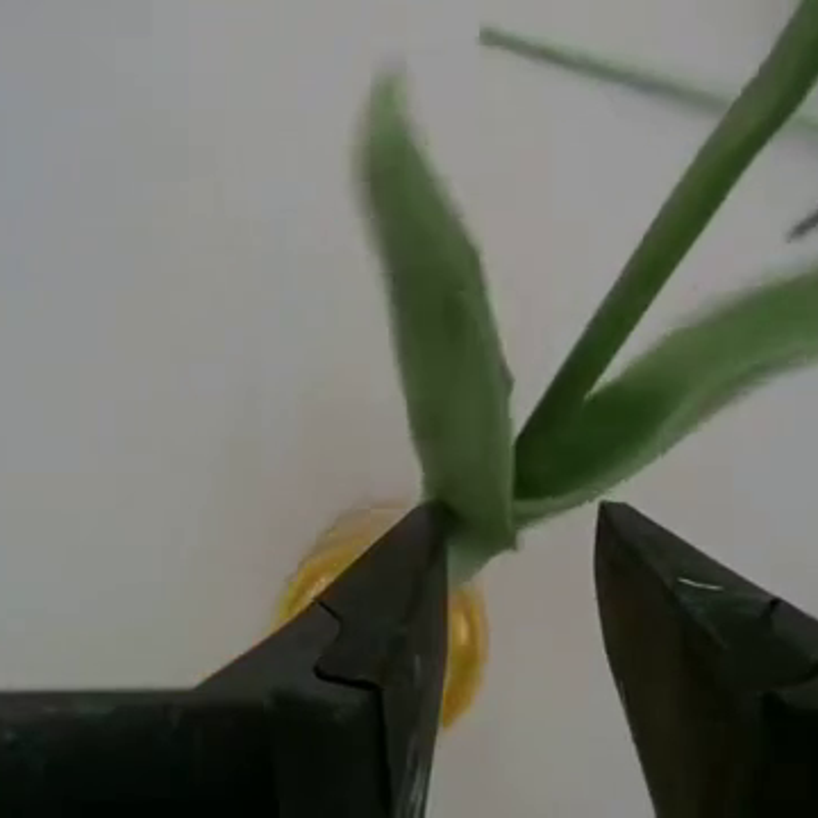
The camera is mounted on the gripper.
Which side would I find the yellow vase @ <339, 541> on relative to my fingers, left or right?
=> I'm going with left.
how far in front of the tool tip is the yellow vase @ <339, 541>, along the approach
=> Something like 16.3 cm.
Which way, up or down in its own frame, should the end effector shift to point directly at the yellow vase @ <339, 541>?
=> Shift down.
